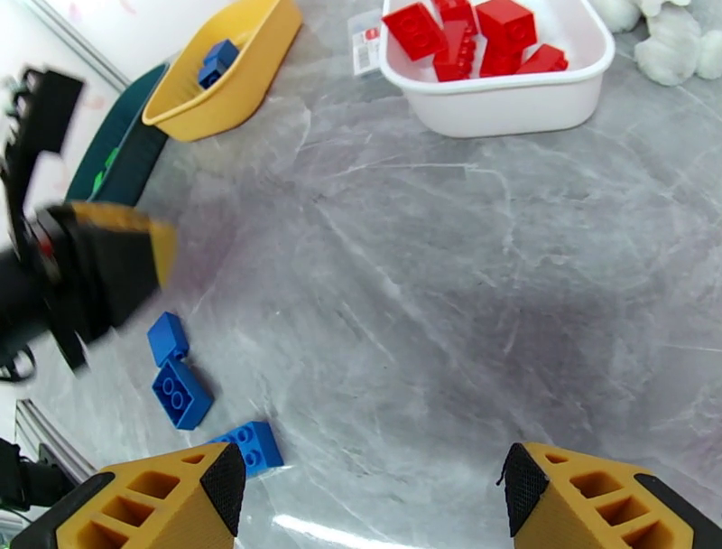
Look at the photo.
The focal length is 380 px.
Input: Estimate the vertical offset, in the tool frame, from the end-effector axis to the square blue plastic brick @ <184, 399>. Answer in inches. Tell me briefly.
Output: Shift 4.2 inches down.
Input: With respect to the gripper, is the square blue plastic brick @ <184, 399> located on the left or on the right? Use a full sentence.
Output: To center on the square blue plastic brick @ <184, 399>, the arm must translate left.
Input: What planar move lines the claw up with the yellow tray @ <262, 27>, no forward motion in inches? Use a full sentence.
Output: The horizontal and vertical correction to target the yellow tray is 4.6 inches left and 6.7 inches up.
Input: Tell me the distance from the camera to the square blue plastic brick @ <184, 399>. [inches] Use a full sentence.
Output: The camera sees the square blue plastic brick @ <184, 399> at a depth of 9.6 inches.
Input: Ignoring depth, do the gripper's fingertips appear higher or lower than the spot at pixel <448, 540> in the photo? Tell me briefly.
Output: The gripper's fingertips are higher in the photo.
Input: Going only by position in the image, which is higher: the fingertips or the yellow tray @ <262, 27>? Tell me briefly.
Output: The yellow tray @ <262, 27> is higher in the image.
